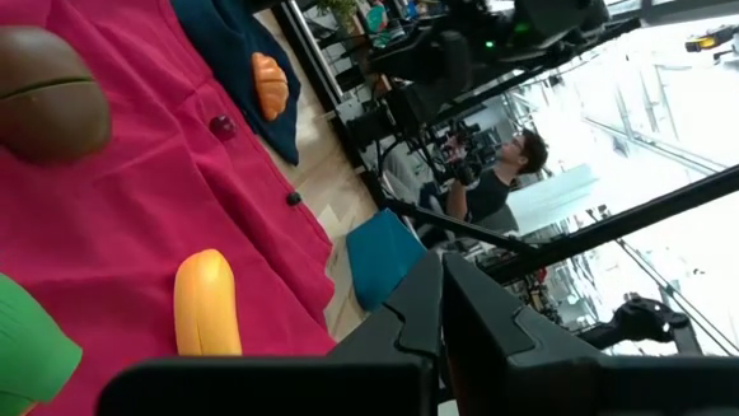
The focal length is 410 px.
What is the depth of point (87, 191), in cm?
22.5
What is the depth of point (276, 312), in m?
0.334
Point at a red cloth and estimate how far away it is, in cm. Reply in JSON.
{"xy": [179, 192], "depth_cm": 28.3}
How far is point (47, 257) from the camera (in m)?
0.193
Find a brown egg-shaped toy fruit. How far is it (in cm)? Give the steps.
Location: (55, 110)
Edge pixels: (55, 34), (55, 162)
Size in the image = 162 - 34 = 128 px
Actual size ≈ 6.1 cm
Distance = focal length · actual size / size in the image = 410 · 6.1 / 128 = 19.5 cm
